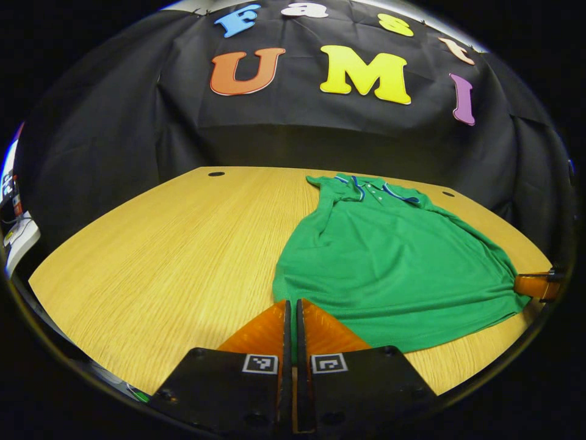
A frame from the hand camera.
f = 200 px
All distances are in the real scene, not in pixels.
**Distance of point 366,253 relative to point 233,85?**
approx. 74.0 cm

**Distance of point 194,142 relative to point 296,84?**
approx. 44.9 cm

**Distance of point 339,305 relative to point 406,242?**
approx. 15.7 cm

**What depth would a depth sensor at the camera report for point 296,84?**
approx. 51.7 cm

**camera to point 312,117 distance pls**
approx. 57.0 cm

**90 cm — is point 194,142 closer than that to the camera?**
yes

